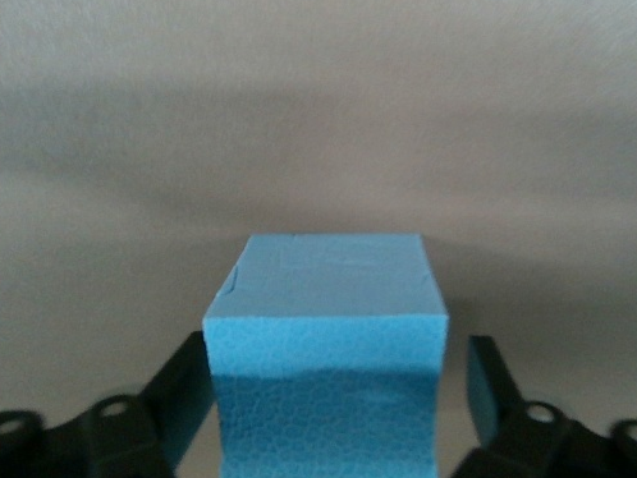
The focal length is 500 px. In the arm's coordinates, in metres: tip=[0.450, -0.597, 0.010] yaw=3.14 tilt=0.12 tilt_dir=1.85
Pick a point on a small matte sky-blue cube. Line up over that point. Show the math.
Small matte sky-blue cube: pixel (328, 364)
Going straight down, the gripper lands at: (342, 370)
Offset right in the image ≈ -0.002 m
Offset up in the image ≈ 0.026 m
Image right, in the arm's axes = (cos(yaw), sin(yaw)) = (cos(3.14), sin(3.14)) = (-1.000, 0.002)
Image up, in the arm's axes = (-sin(yaw), cos(yaw)) = (-0.002, -1.000)
Move = offset right × image right + offset up × image up = -0.002 × (-1.000, 0.002) + 0.026 × (-0.002, -1.000) = (0.002, -0.026) m
New position = tip + move = (0.450, -0.597) + (0.002, -0.026) = (0.452, -0.623) m
Length of the move = √(0.002² + (-0.026)²) = 0.026 m
Lined up before the move (within 0.02 m)? 0.026 ≥ 0.02, so no
